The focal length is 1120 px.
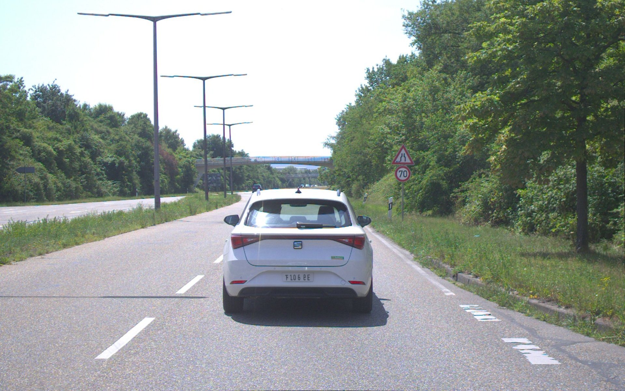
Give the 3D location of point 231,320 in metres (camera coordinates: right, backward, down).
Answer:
(-0.84, -11.77, 1.35)

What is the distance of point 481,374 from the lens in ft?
29.3

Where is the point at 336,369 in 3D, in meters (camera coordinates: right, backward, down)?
(0.22, -9.30, 1.48)

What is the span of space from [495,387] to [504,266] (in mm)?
8995

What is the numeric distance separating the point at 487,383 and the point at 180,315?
501 centimetres

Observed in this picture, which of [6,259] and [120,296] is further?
[6,259]

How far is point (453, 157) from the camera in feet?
164

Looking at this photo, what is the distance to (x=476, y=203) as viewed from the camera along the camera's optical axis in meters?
46.3

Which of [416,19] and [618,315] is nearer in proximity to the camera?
[618,315]

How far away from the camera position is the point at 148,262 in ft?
69.9

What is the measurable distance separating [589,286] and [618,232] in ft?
46.5

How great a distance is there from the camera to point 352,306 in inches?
480

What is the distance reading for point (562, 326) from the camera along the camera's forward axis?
1196 cm

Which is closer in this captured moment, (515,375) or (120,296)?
(515,375)

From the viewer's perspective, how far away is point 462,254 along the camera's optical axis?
18887mm

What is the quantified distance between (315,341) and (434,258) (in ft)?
38.7

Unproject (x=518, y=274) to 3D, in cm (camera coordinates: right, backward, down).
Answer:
(287, -1539, 113)

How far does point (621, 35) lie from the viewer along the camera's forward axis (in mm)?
20149

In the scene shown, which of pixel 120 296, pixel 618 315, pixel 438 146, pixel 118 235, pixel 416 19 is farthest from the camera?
pixel 416 19

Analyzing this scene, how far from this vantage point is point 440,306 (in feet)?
45.9

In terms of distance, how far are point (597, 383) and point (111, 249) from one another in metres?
18.3

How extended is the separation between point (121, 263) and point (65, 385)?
13.3 metres

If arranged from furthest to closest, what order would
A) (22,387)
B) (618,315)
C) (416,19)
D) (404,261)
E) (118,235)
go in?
1. (416,19)
2. (118,235)
3. (404,261)
4. (618,315)
5. (22,387)
